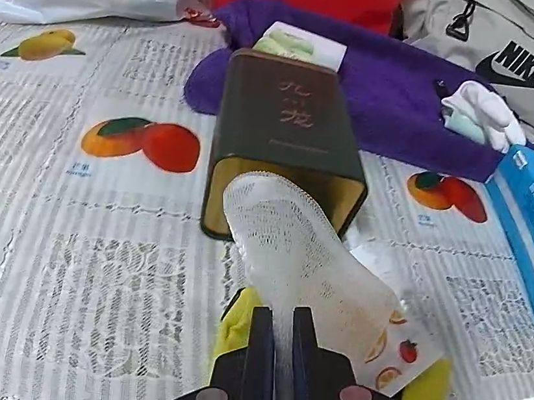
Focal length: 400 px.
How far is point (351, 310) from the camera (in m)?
0.155
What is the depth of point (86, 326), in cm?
16.8
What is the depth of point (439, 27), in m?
0.466
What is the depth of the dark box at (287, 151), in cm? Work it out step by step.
True size ≈ 7.6 cm
Opposite edges: (213, 140), (361, 163)
Apparent size = √((361 − 213)² + (163 − 140)²) = 150 px
Distance from the camera = focal length × true size / apparent size = 400 × 7.6 / 150 = 20.3 cm
